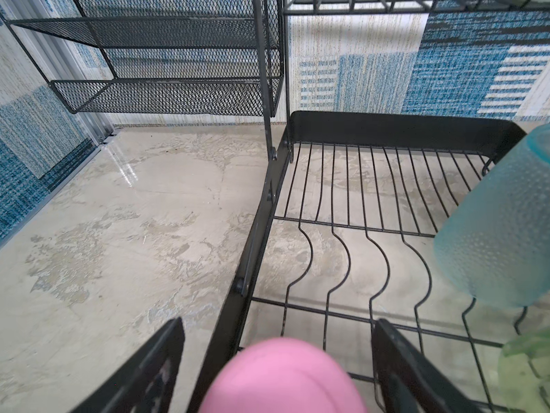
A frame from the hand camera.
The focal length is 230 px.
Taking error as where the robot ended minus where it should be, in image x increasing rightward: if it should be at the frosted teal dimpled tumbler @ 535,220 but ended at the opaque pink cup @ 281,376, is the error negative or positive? negative
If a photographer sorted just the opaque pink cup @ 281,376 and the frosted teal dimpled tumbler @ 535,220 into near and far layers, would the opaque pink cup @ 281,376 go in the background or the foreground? the foreground
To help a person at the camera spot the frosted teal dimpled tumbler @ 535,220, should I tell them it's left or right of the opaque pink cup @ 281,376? right
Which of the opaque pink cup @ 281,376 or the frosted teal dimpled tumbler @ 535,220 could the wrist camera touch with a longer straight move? the frosted teal dimpled tumbler
